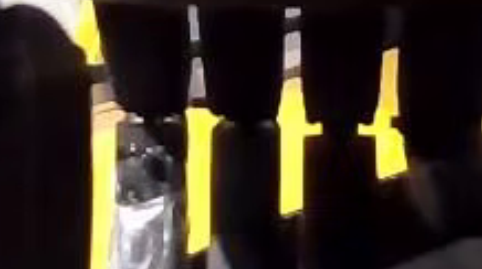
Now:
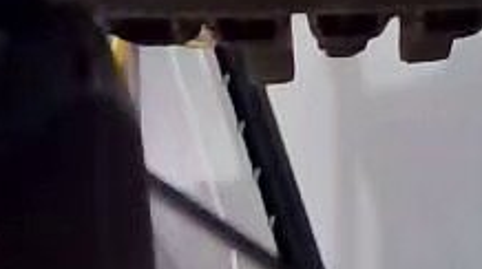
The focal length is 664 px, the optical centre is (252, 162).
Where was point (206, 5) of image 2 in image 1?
on the gripper
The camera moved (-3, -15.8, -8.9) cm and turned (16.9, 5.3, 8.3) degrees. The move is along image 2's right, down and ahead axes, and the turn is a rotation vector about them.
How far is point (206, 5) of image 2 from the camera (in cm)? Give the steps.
Same point in image 1: it moves with the camera, so can't triangulate
Estimated depth ≈ 7.5 cm
